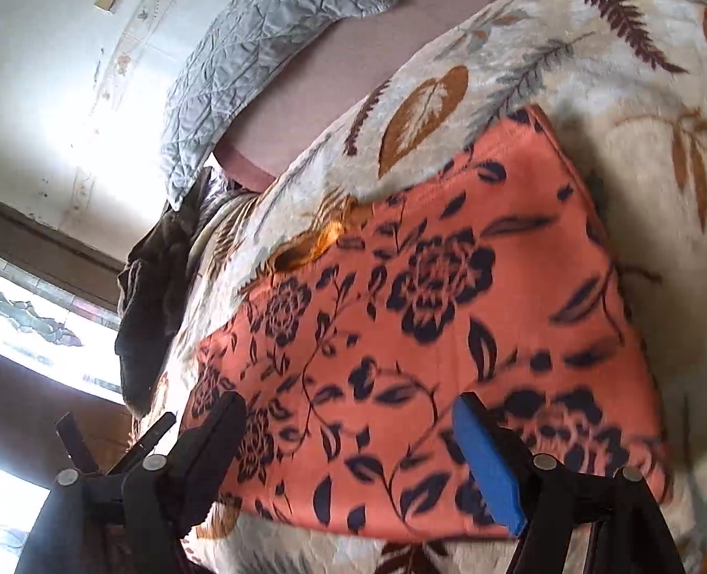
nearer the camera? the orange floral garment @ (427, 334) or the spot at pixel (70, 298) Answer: orange floral garment @ (427, 334)
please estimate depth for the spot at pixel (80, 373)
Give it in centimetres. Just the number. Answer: 92.9
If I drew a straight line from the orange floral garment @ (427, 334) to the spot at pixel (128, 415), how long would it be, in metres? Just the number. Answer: 1.307
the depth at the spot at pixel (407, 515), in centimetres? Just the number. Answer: 12.4
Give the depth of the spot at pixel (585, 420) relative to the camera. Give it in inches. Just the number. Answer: 3.6
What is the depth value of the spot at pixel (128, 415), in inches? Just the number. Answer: 39.2
